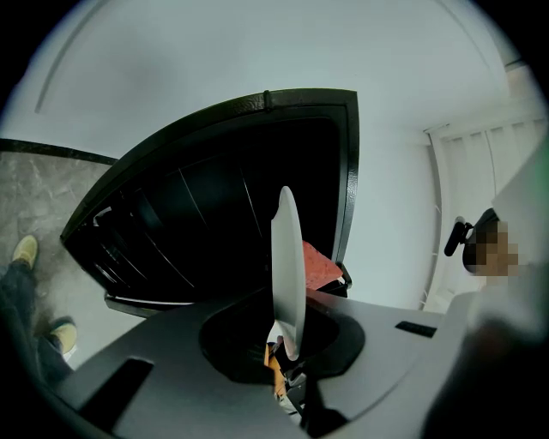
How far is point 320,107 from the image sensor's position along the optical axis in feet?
0.388

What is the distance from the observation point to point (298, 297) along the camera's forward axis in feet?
0.224

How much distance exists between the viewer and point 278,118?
0.123 meters

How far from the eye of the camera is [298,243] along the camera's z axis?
0.245ft
